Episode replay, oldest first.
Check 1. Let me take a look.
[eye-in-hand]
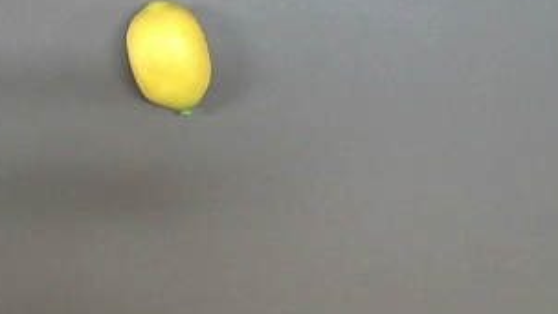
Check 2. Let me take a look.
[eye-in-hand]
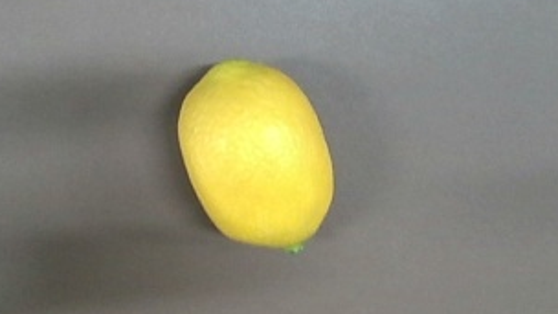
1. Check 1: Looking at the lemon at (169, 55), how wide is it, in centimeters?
About 6.3 cm.
